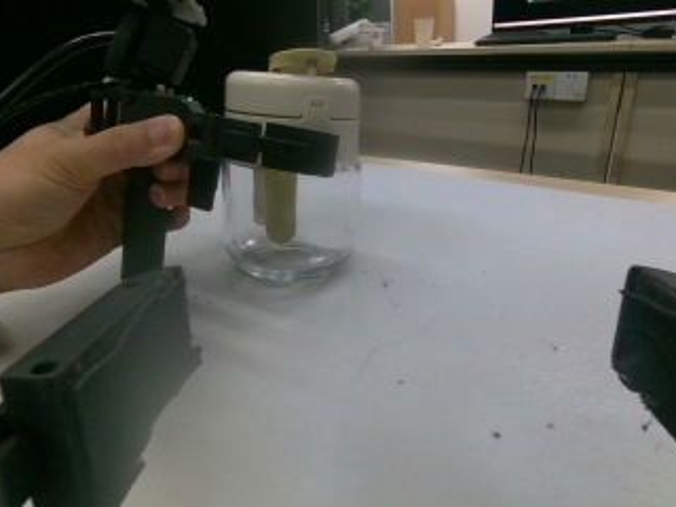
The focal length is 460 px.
Report the depth difference of the spot at (400,157) with respect to the spot at (501,425).

150.7 centimeters

What distance is the spot at (100,336) from the camera at?

6.6 centimeters

Tell me: the spot at (294,366) or the spot at (537,448), which is nearer the camera?

the spot at (537,448)

How far back from the lens is the spot at (410,62)?

153.0 centimeters

What's the depth of the spot at (235,246) in this frame?

27.7 centimeters

Tell me the distance between the spot at (100,336) and the spot at (410,62).

162.8 centimeters

